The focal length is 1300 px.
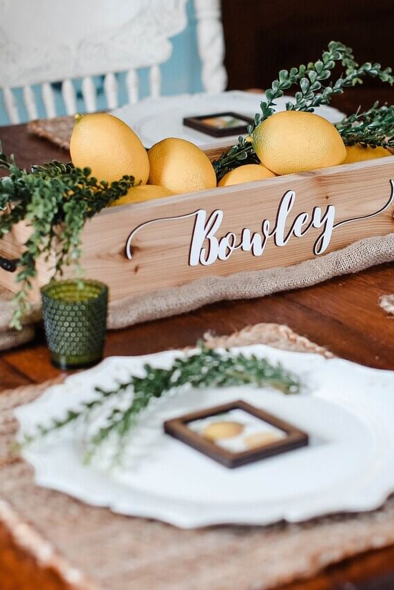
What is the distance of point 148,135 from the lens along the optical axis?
165cm

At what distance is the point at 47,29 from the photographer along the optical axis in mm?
2066

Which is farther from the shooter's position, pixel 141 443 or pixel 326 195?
pixel 326 195

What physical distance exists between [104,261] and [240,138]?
29 centimetres

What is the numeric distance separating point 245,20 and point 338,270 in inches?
98.3

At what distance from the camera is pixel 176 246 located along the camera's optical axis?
3.88 feet

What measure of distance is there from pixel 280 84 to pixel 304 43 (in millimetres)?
2475

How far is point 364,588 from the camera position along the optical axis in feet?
2.45

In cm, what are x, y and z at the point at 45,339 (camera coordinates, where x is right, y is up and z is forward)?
(-13, -4, 112)

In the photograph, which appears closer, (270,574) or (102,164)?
(270,574)

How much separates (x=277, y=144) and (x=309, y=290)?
5.9 inches

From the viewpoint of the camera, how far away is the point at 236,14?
361 cm

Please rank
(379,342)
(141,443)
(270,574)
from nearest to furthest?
(270,574) < (141,443) < (379,342)

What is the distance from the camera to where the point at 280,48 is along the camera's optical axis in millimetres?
3707

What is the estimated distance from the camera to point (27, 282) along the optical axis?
3.42 ft

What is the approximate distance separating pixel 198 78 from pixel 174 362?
2120 millimetres

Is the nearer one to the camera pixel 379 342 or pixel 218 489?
pixel 218 489

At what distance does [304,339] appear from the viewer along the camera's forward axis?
3.52 feet

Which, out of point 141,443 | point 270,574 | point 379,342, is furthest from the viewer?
point 379,342

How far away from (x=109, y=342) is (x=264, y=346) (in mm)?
160

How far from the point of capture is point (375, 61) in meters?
3.85

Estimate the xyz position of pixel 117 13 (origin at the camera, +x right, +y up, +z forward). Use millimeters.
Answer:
(-131, 463, 2118)

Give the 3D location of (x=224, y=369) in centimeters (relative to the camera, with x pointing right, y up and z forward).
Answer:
(2, -5, 95)
